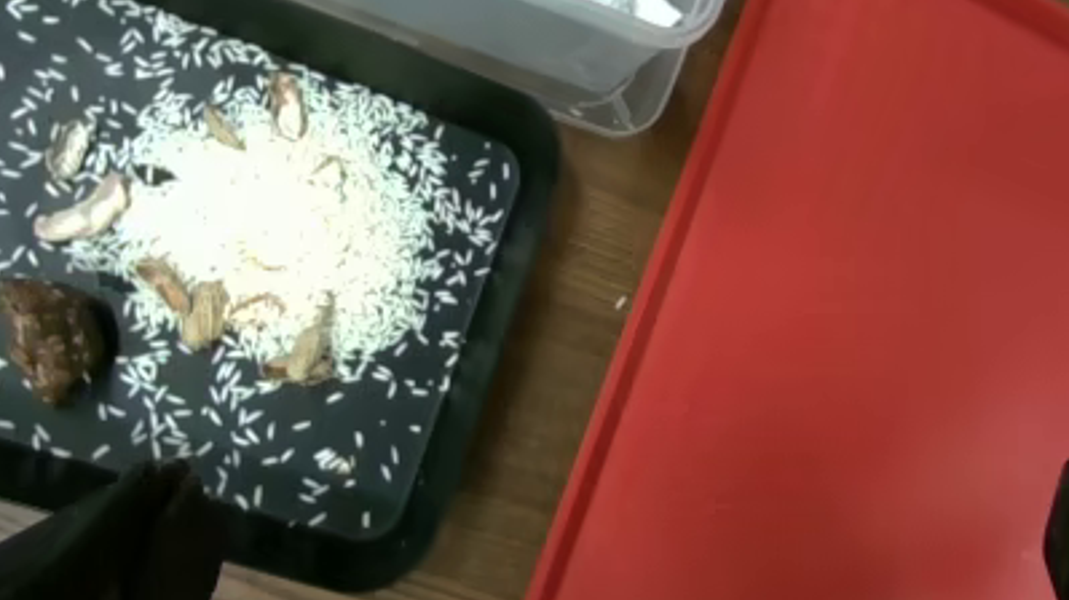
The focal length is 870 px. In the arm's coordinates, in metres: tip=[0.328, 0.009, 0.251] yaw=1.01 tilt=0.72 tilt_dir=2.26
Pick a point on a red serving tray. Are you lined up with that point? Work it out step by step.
Red serving tray: pixel (874, 368)
Spot straight below the gripper: (454, 420)
Error right in the image: about 0.188 m
Error up in the image: about 0.022 m
Image right, in the arm's axes = (cos(yaw), sin(yaw)) = (cos(1.01), sin(1.01)) = (0.532, 0.847)
Image up, in the arm's axes = (-sin(yaw), cos(yaw)) = (-0.847, 0.532)
Move = error right * image right + error up * image up = 0.188 * (0.532, 0.847) + 0.022 * (-0.847, 0.532) = (0.081, 0.171) m
Target = tip + move = (0.328, 0.009) + (0.081, 0.171) = (0.409, 0.180) m
Length of the move = sqrt(0.081^2 + 0.171^2) = 0.189 m
Lined up (within 0.02 m)? 0.189 >= 0.02, so no
